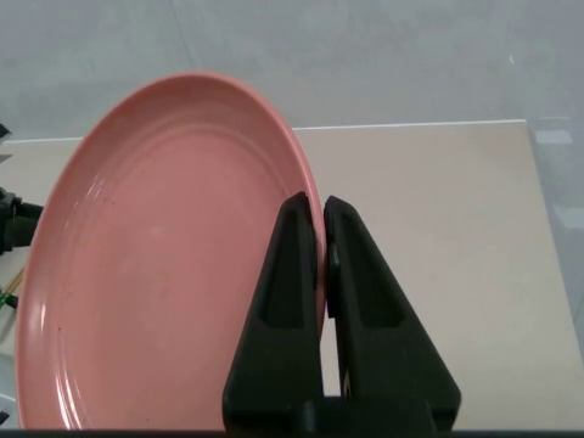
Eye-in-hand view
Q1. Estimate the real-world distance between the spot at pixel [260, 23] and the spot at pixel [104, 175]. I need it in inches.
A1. Straight line: 23.7 inches.

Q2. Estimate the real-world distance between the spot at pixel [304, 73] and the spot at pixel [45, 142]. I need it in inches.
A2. Straight line: 31.1 inches.

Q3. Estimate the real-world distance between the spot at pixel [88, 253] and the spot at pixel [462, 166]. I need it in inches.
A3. Straight line: 21.5 inches.

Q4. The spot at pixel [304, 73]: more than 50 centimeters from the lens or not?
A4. Yes.

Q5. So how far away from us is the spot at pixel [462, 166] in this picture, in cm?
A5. 59.8 centimeters from the camera.

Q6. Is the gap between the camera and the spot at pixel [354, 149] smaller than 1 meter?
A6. Yes.

